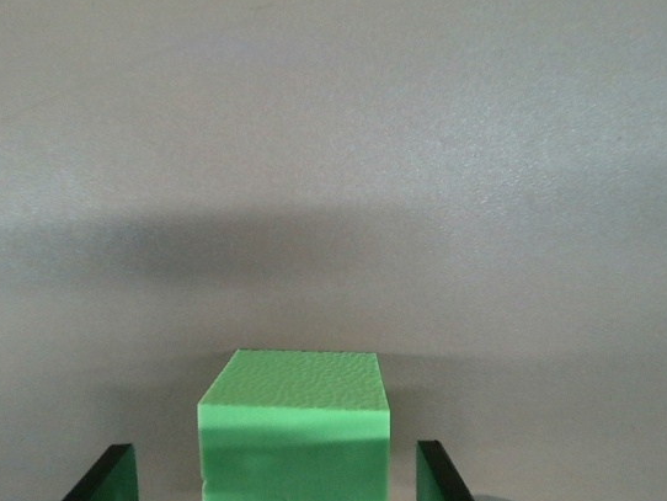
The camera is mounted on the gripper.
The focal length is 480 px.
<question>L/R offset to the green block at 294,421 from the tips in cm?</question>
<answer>right: 0.6</answer>
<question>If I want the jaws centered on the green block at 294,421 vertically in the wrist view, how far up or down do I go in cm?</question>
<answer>up: 1.6</answer>
